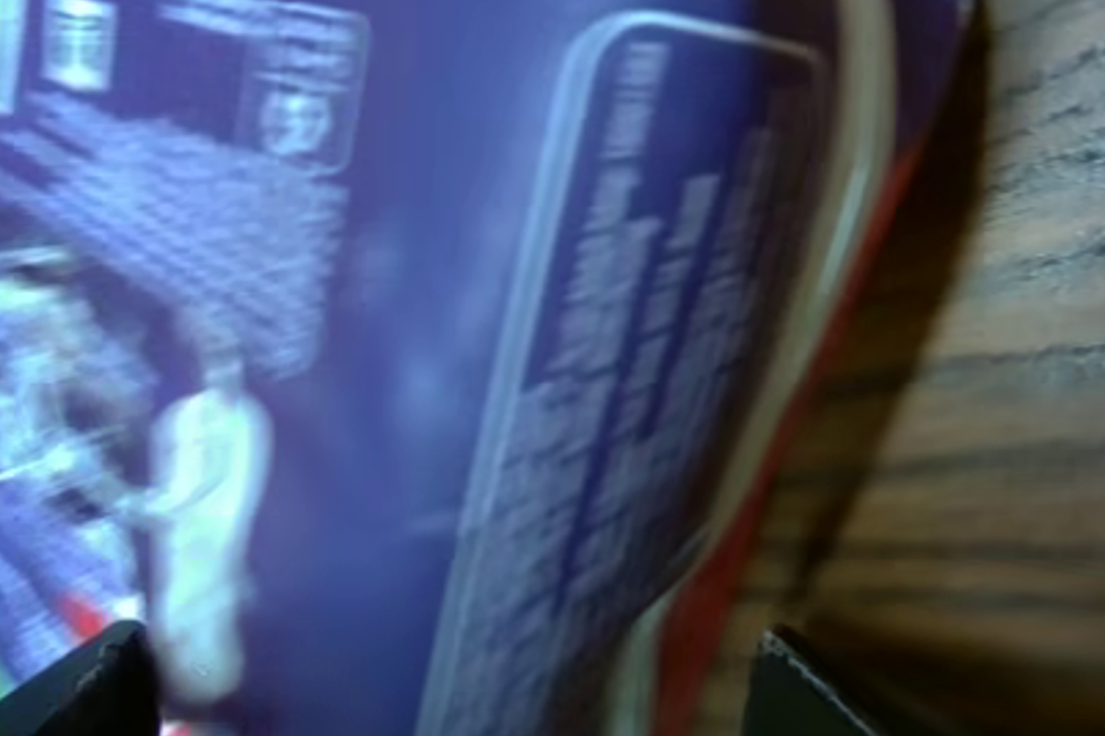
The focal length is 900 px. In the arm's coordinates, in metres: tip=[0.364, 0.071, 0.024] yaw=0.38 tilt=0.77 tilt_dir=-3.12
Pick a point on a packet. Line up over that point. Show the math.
Packet: pixel (420, 139)
Where the gripper would land: (444, 674)
Offset right in the picture ≈ 0.016 m, ignoring height (the point only appears left of the landing spot because of the viewpoint)
Offset up in the picture ≈ 0.055 m
Picture right, in the arm's axes = (cos(yaw), sin(yaw)) = (cos(0.38), sin(0.38)) = (0.929, 0.371)
Picture up, in the arm's axes = (-sin(yaw), cos(yaw)) = (-0.371, 0.929)
Move = offset right · picture right + offset up · picture up = 0.016 · (0.929, 0.371) + 0.055 · (-0.371, 0.929) = (-0.006, 0.057) m
Goal = tip + move = (0.364, 0.071) + (-0.006, 0.057) = (0.358, 0.128) m
Distance to move = √((-0.006)² + 0.057²) = 0.057 m
Already lined up (within 0.02 m)? 0.057 ≥ 0.02, so no
